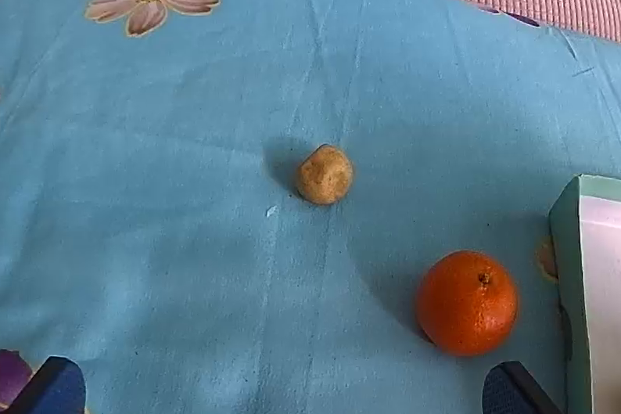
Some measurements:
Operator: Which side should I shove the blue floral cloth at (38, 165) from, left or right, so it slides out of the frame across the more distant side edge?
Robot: Left
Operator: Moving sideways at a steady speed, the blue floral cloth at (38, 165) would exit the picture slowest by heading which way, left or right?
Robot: Right
